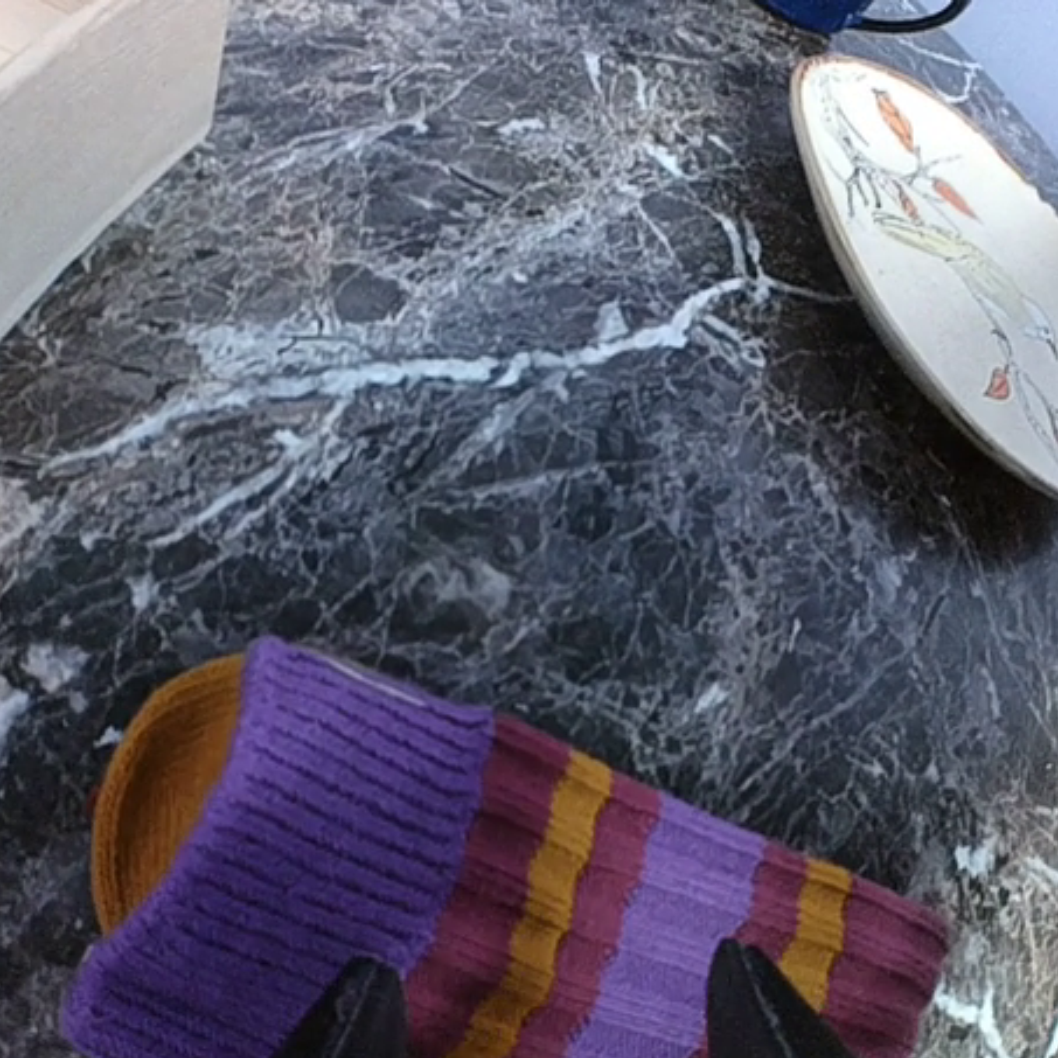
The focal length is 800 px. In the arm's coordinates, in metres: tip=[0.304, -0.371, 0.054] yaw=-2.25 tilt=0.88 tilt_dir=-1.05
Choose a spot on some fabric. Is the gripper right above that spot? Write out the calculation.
Fabric: at (550, 900)
Where the gripper would land: (490, 963)
Error right in the picture ≈ 0.012 m
Error up in the picture ≈ 0.009 m
Picture right, in the arm's axes = (cos(yaw), sin(yaw)) = (cos(-2.25), sin(-2.25)) = (-0.628, -0.778)
Picture up, in the arm's axes = (-sin(yaw), cos(yaw)) = (0.778, -0.628)
Move = error right · picture right + error up · picture up = 0.012 · (-0.628, -0.778) + 0.009 · (0.778, -0.628) = (-0.001, -0.015) m
Target = tip + move = (0.304, -0.371) + (-0.001, -0.015) = (0.303, -0.386) m
Distance to move = √((-0.001)² + (-0.015)²) = 0.015 m
Lined up (within 0.02 m)? 0.015 < 0.02, so yes
